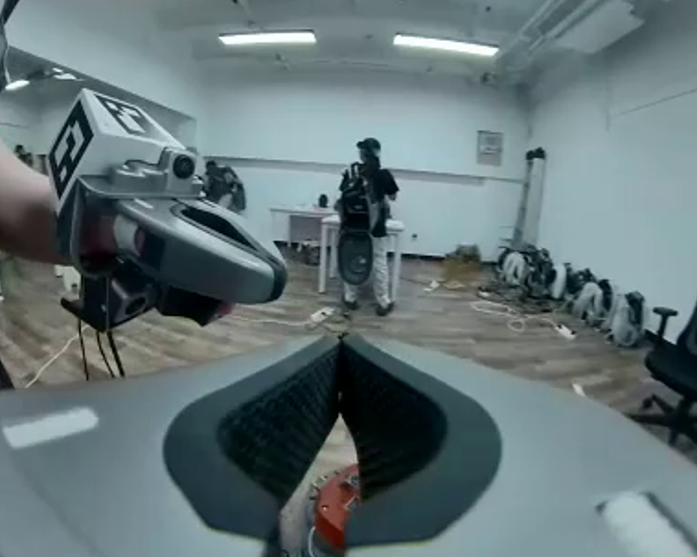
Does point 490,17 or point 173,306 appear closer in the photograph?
point 173,306

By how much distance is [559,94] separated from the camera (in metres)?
2.704

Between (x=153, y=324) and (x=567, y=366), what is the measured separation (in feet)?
9.570

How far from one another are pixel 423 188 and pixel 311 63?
2.699 meters

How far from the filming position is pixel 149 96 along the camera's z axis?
8.696ft

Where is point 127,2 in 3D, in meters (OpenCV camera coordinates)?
(-2.598, -2.899, 1.600)

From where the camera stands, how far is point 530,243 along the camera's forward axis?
3.832m

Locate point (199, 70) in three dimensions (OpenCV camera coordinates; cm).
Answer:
(-253.4, -328.1, 339.0)

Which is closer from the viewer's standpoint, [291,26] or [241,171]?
[291,26]

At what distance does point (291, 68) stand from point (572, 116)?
4250 mm

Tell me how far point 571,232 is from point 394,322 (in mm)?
2571

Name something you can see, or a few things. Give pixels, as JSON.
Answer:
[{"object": "person", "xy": [366, 221]}]

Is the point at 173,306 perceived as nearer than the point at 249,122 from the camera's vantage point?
Yes

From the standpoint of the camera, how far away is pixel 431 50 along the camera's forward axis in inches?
117.83

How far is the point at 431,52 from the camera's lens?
301.4 centimetres

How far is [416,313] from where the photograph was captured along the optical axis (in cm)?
259.7

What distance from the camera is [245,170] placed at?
4254 mm

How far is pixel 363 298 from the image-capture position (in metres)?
2.870
